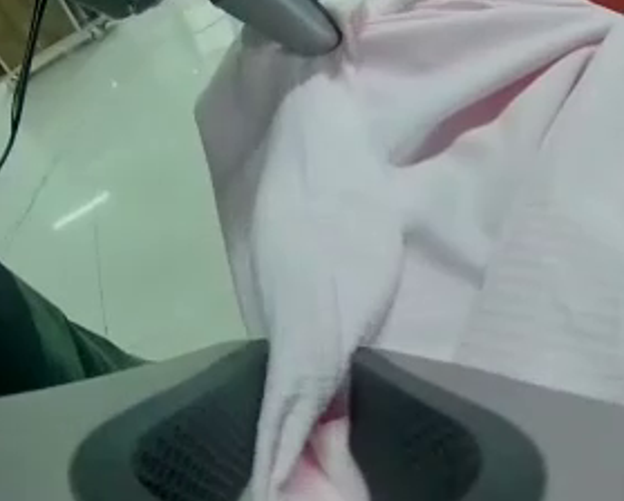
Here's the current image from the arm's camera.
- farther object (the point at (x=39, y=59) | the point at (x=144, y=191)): The point at (x=39, y=59)
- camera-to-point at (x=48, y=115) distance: 1.8 metres
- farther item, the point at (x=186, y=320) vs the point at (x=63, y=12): The point at (x=63, y=12)
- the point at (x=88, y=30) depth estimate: 2.3 metres
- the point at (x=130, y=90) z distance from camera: 1.6 metres
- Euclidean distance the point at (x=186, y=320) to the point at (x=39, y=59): 3.1 metres
